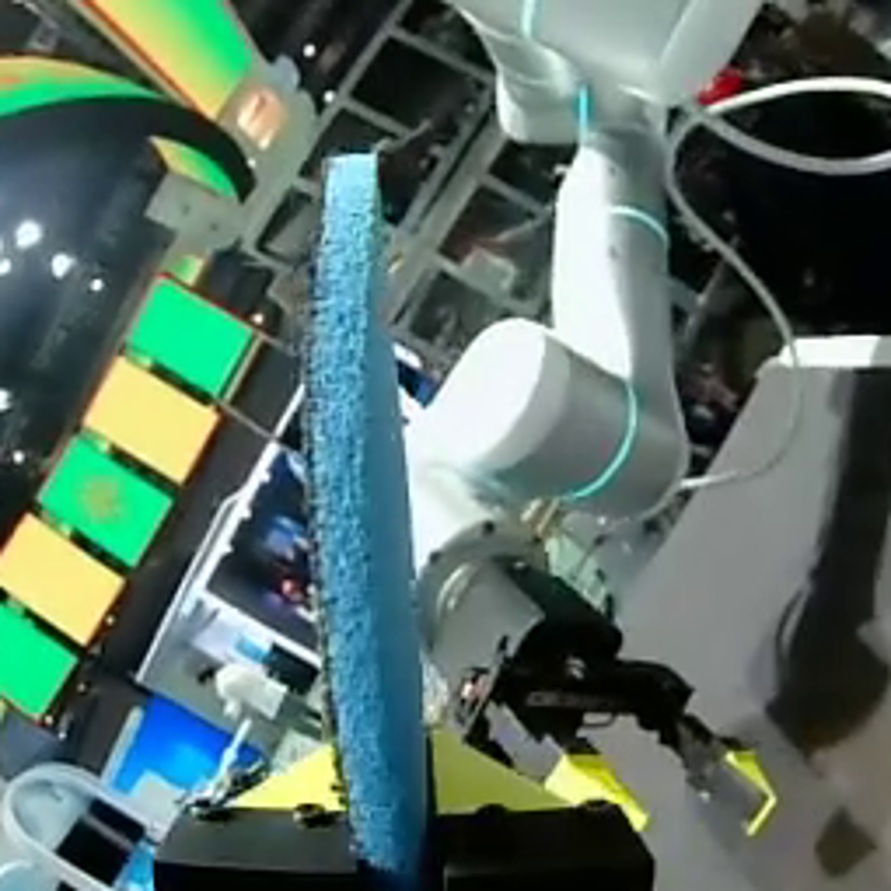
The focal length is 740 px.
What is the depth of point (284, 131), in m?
6.905
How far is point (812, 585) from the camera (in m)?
0.618
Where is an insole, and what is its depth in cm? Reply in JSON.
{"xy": [358, 613], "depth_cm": 8.0}
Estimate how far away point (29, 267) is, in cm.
591.3
